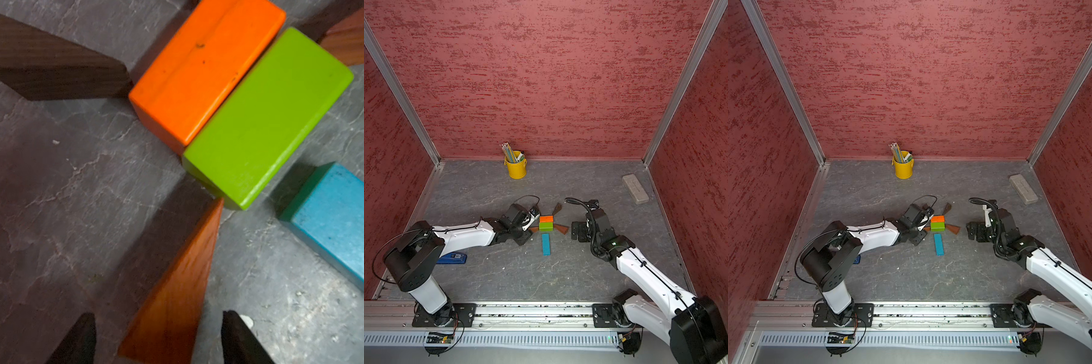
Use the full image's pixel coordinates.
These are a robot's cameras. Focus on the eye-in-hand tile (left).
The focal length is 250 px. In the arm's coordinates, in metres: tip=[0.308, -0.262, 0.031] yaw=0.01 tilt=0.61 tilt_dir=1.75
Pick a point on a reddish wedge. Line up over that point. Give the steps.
Reddish wedge: at (172, 294)
Where the gripper would land: (158, 325)
Gap right in the picture: about 0.006 m
Gap up in the picture: about 0.013 m
Picture right, in the arm's axes = (cos(yaw), sin(yaw)) = (cos(0.01), sin(0.01)) = (1.000, 0.010)
Picture up, in the arm's axes = (-sin(yaw), cos(yaw)) = (-0.010, 1.000)
Move = gap right * picture right + gap up * picture up = 0.006 * (1.000, 0.010) + 0.013 * (-0.010, 1.000) = (0.006, 0.013) m
Target = tip + move = (0.308, -0.262) + (0.006, 0.013) = (0.314, -0.249) m
Distance to move = sqrt(0.006^2 + 0.013^2) = 0.014 m
Already lined up (within 0.02 m)? 0.014 < 0.02, so yes
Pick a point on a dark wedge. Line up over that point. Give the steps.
Dark wedge: at (52, 66)
Where the gripper would land: (158, 325)
Gap right in the picture: about -0.041 m
Gap up in the picture: about 0.095 m
Picture right, in the arm's axes = (cos(yaw), sin(yaw)) = (cos(0.01), sin(0.01)) = (1.000, 0.010)
Picture up, in the arm's axes = (-sin(yaw), cos(yaw)) = (-0.010, 1.000)
Move = gap right * picture right + gap up * picture up = -0.041 * (1.000, 0.010) + 0.095 * (-0.010, 1.000) = (-0.042, 0.095) m
Target = tip + move = (0.308, -0.262) + (-0.042, 0.095) = (0.266, -0.167) m
Distance to move = sqrt((-0.042)^2 + 0.095^2) = 0.104 m
Already lined up (within 0.02 m)? 0.104 >= 0.02, so no
